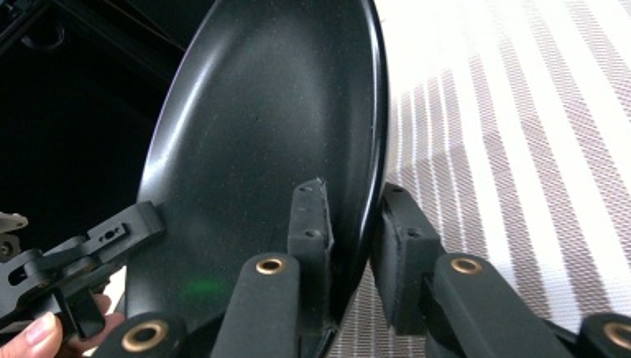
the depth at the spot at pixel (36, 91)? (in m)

It's about 1.43 m away.

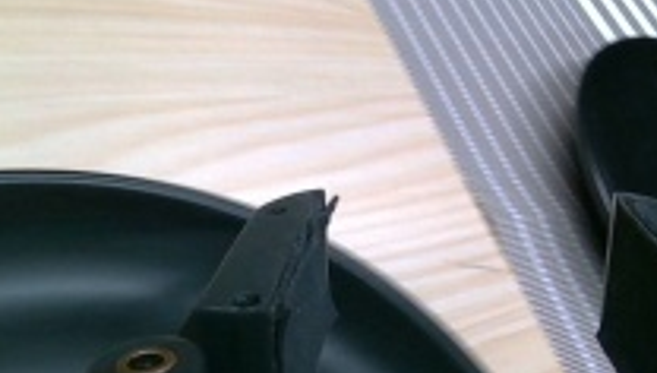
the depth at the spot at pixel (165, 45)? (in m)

It's about 0.25 m away.

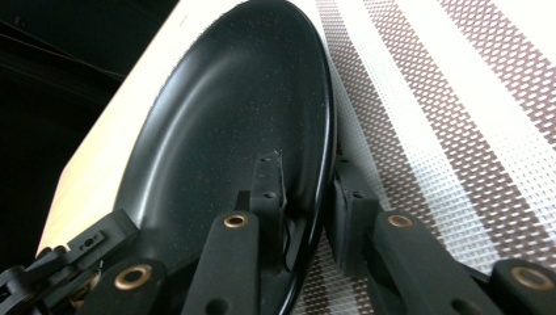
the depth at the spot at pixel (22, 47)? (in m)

It's about 1.37 m away.

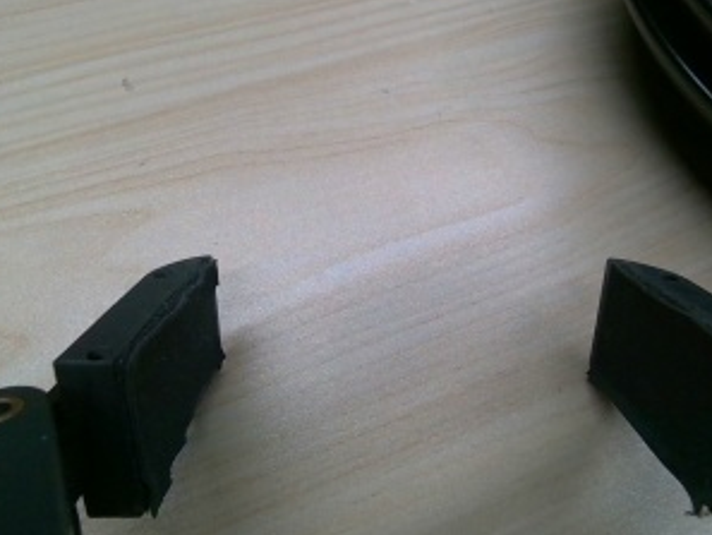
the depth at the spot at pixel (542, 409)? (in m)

It's about 0.10 m away.

